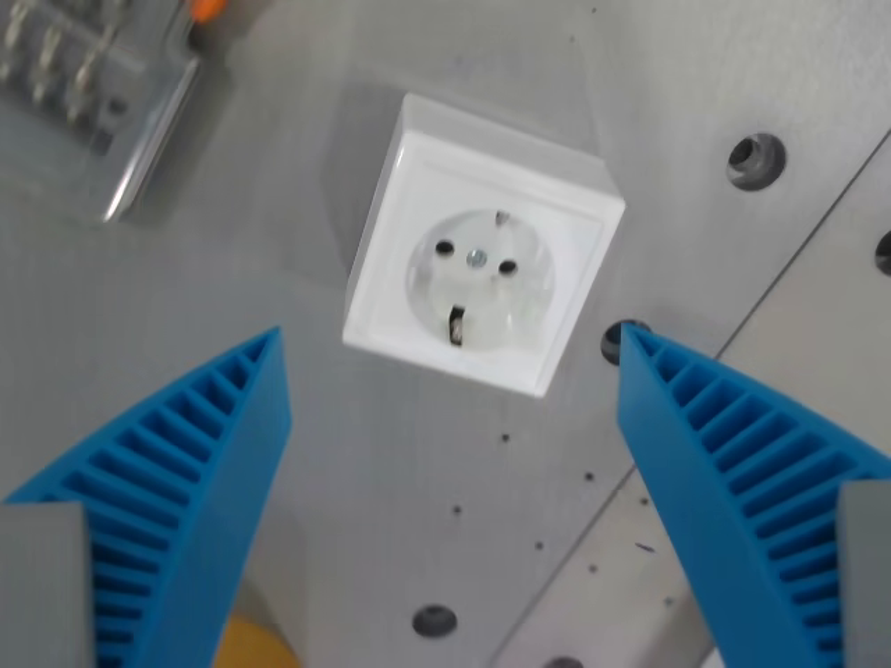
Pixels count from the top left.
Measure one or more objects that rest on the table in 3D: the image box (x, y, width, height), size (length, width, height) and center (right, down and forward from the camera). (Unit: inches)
- white power socket: [344, 95, 281, 302]; [2.5, 2.4, 2.0]; [0.3, -1.1, 9.7] in

